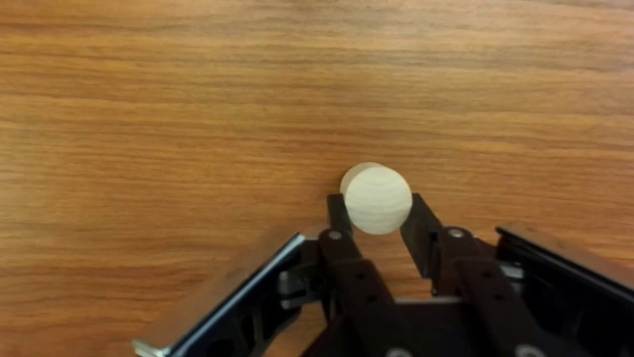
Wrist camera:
The surface at column 198, row 160 is how far from the camera? I need it in m. Leave out the unit.
0.195
Find the depth of the surface at column 516, row 197. I need it in m. Leave out the unit.
0.200
Please report the distance between the lens and the surface at column 184, row 336. I need it in m. Leave out the unit.
0.081
depth from camera for the surface at column 353, row 259
I need it in m. Leave out the unit.
0.111
Compute the depth of the surface at column 286, row 108 in camera coordinates. I need it in m. Leave out the unit.
0.190
